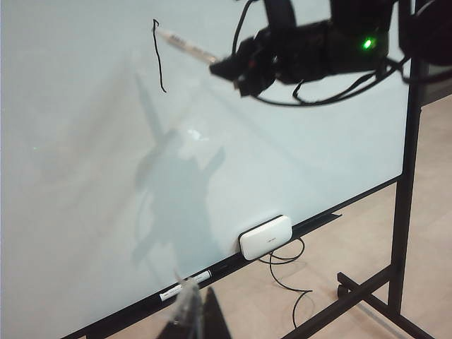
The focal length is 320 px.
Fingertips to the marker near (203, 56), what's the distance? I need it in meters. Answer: Around 0.373 meters, I'd say.
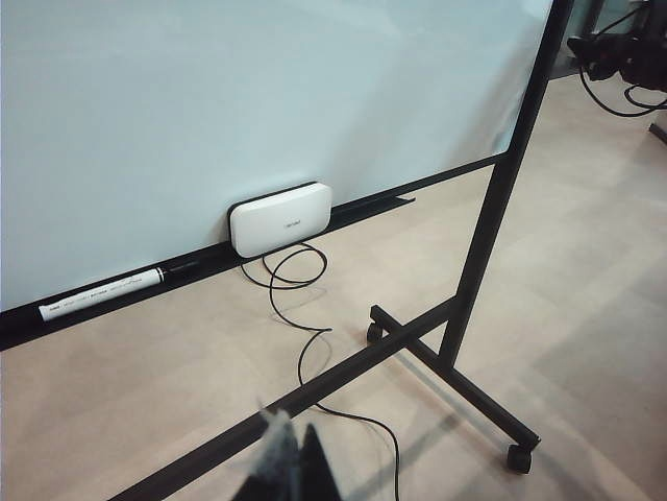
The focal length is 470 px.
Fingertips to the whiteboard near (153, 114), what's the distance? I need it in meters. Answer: Around 0.380 meters, I'd say.
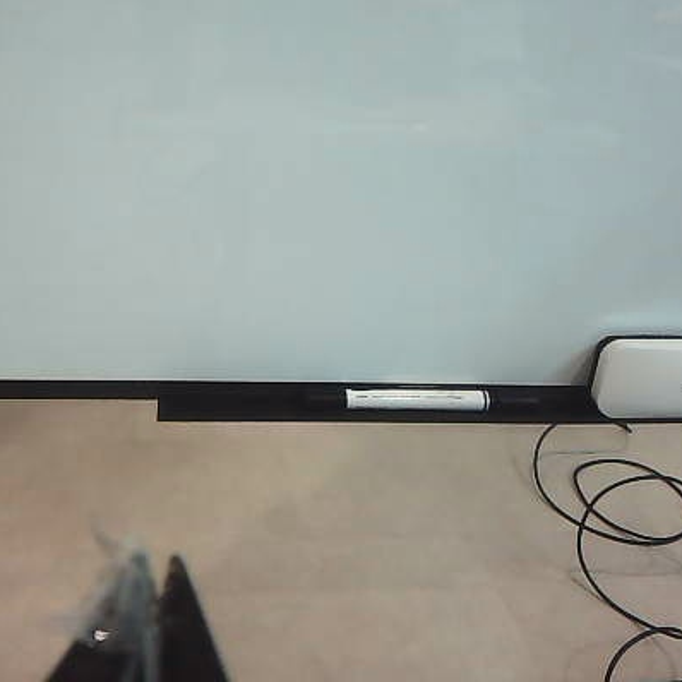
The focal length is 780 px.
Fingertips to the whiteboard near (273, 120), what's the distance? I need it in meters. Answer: Around 0.430 meters, I'd say.
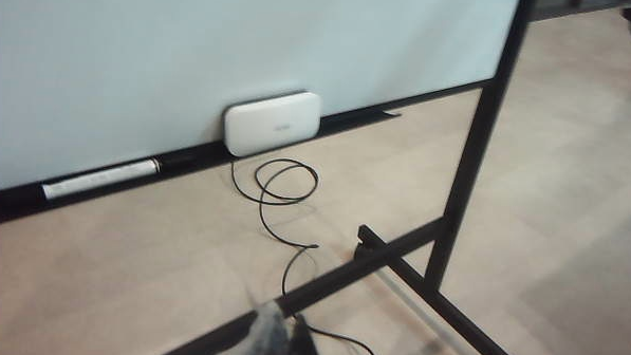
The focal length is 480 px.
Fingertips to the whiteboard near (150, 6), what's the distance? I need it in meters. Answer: Around 0.422 meters, I'd say.
